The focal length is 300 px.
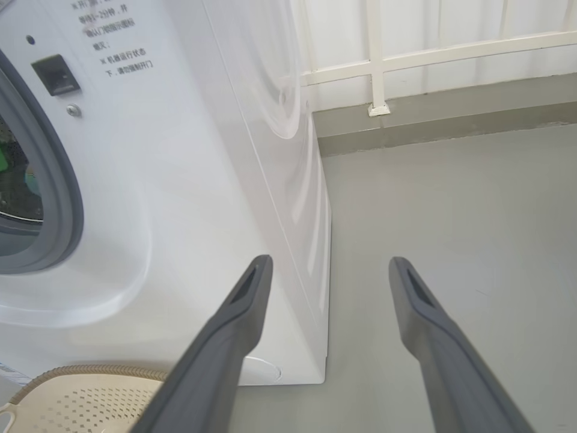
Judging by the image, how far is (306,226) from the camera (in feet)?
1.328

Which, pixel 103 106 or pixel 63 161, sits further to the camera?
pixel 63 161

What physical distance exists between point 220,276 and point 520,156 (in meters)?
0.852

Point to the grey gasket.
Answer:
(67,199)

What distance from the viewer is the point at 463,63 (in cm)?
88.3

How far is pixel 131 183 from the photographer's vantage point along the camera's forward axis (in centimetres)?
23.9

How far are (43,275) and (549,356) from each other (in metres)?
0.643

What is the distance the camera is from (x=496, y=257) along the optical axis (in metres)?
0.512

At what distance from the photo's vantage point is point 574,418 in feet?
0.981

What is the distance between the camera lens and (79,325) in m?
0.365

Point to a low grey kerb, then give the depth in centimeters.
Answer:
(478,113), 81.6 centimeters

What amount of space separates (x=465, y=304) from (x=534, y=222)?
10.41 inches

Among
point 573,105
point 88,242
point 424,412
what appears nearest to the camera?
point 88,242

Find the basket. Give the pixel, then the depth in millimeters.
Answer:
[86,397], 447 millimeters

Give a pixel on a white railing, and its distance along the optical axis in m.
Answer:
(375, 61), 0.829 m

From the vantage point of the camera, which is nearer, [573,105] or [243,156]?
[243,156]

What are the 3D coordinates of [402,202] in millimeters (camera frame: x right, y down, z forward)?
(286, -35, 710)

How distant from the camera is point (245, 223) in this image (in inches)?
8.93

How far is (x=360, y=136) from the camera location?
3.009 feet

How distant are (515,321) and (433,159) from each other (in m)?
0.532

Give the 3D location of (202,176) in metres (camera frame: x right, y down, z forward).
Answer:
(-0.056, -0.027, 0.204)

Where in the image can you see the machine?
(177, 181)
